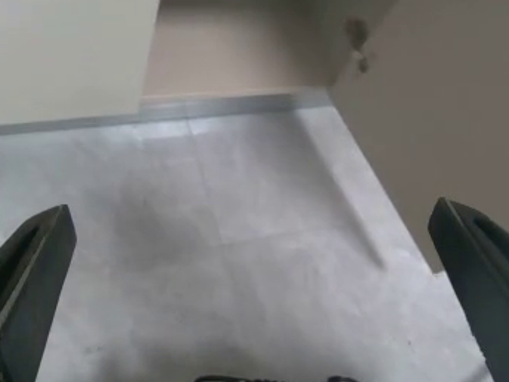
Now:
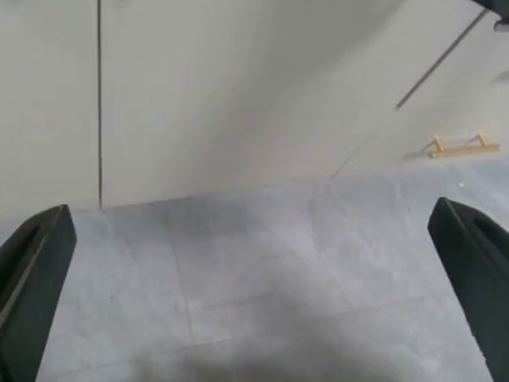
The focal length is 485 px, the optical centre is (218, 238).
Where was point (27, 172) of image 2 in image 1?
[85, 60]
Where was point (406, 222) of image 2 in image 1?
hidden
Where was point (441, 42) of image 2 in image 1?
out of view
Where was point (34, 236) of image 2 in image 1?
on the gripper
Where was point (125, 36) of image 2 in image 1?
out of view
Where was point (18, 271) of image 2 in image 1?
on the gripper
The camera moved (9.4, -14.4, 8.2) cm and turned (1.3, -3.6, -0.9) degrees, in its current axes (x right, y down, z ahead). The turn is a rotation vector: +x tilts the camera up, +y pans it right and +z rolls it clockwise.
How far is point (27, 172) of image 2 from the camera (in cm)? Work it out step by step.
Match in image 1: (85, 60)
Lens distortion: small
Corrected for the turn = (85, 60) rotated by (-1.3, 3.6, 0.9) degrees = (121, 73)
Parallax in y = 73 - 172 = -99 px
Pixels from centre = 73 - 238 = -165 px
Depth = (focal length * move down - pixels from centre * move ahead) / parallax = (485 * (-14.4) - (-165) * 8.2) / (-99) = (-6984 - (-1353)) / (-99) = -5631 / (-99) = 56.9 cm
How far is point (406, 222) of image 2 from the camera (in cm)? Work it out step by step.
Match in image 1: hidden, so can't triangulate
Depth ~ 99.5 cm
